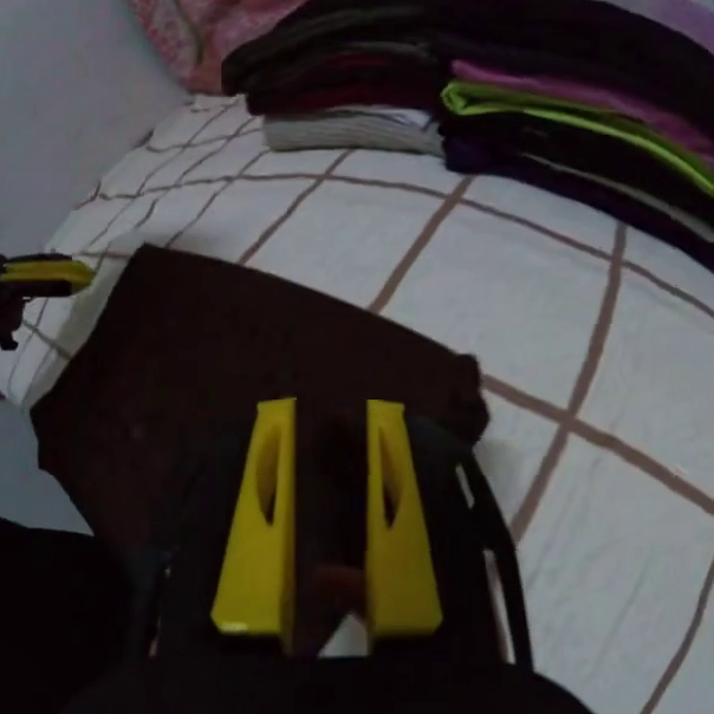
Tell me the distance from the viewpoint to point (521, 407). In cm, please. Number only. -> 32.4
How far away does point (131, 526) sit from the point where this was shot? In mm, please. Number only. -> 333
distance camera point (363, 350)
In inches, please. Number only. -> 15.2
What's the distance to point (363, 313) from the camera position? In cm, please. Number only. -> 41.7
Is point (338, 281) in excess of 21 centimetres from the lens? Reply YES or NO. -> YES
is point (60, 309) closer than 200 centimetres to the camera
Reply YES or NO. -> YES
